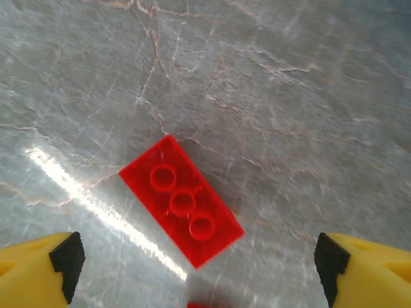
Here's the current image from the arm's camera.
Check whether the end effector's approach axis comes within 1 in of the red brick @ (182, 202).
yes

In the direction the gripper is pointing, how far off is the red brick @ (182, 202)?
about 4.0 cm

